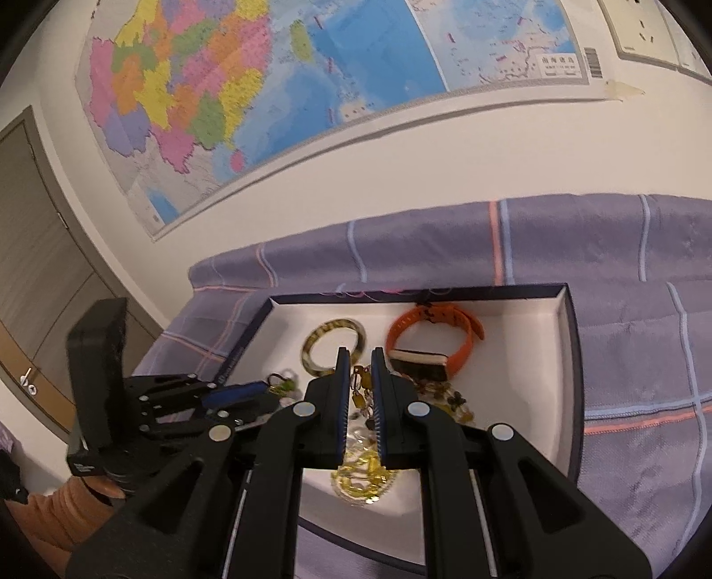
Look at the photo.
- Which has the larger depth value, point (548,458) or point (293,182)?
- point (293,182)
- Point (394,502) — depth?
- 5.0 in
- Estimate depth: point (537,115).
- 6.4 in
